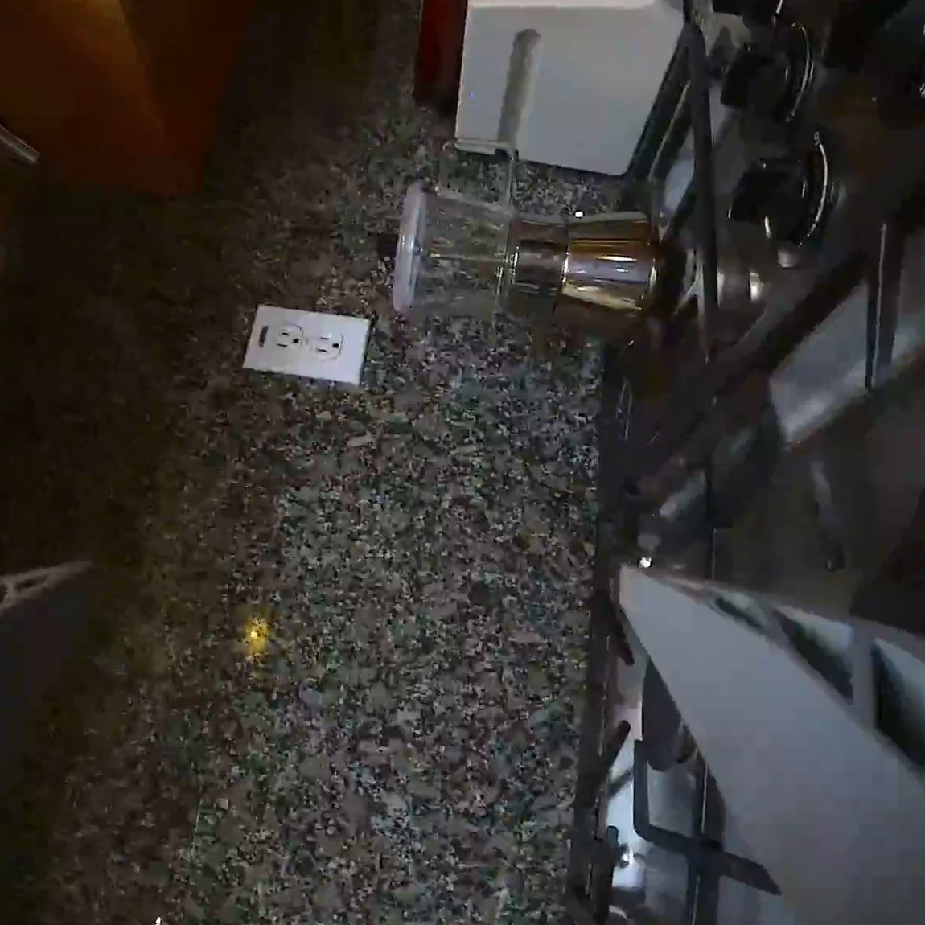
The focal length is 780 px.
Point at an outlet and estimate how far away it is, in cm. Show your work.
Location: (287, 343)
Edges: (249, 335), (364, 352)
Size in pixels = √((364 − 249)² + (352 − 335)²) = 116 px
True size ≈ 11.3 cm
Depth = focal length × true size / size in pixels = 780 × 11.3 / 116 = 76.0 cm
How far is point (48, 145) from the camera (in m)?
0.791
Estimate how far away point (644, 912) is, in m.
0.365
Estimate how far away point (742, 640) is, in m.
0.080
